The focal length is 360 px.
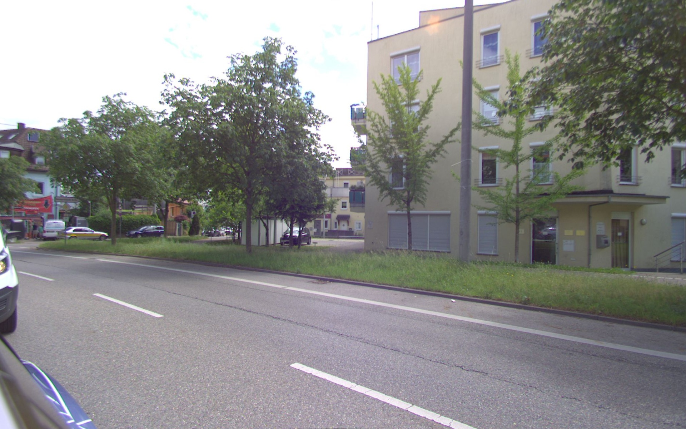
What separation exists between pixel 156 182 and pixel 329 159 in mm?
12382

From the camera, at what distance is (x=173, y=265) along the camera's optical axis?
13962 mm

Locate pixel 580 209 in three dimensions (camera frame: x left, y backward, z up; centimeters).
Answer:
(-1040, -1527, 17)

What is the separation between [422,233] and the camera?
19.2 metres

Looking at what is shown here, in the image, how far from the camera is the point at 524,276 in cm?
875

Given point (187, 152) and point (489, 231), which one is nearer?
point (187, 152)

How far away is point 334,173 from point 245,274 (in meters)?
4.83

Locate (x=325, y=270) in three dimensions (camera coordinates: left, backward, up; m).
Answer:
(0.36, -10.82, -1.68)

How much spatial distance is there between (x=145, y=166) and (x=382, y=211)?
1364 cm

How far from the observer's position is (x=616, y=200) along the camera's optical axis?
13694mm

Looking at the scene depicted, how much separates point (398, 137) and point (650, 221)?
1151 cm

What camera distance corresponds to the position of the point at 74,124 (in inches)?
765

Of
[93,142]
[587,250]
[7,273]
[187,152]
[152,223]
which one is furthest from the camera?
[152,223]

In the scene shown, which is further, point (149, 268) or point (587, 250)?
point (587, 250)

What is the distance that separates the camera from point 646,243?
610 inches

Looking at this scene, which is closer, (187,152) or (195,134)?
(195,134)

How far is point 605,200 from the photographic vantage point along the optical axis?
13711 mm

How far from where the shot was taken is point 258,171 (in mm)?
14264

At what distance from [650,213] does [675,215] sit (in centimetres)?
126

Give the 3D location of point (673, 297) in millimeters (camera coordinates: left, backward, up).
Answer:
(-6025, -6399, -1474)

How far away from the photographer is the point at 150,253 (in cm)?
1706

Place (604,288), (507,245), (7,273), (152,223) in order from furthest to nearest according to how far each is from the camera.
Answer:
(152,223)
(507,245)
(604,288)
(7,273)

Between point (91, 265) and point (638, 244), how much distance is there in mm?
22553
